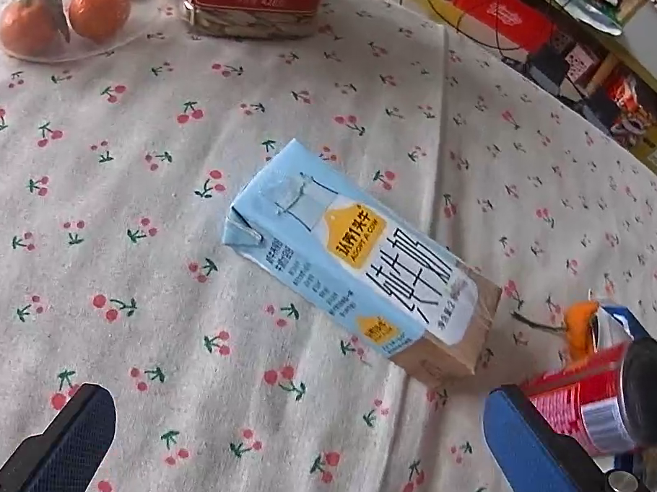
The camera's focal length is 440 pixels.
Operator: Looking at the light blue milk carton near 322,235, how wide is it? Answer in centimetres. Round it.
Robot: Probably around 5 cm.
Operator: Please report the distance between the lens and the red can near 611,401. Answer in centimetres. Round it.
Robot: The camera is 14 cm from the red can near 611,401.
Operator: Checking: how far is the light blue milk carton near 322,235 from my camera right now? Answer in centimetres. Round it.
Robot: 17 cm or so.
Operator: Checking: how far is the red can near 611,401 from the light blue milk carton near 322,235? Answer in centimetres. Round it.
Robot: approx 14 cm
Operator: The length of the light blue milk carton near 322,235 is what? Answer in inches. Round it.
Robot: Roughly 5 in at its longest.
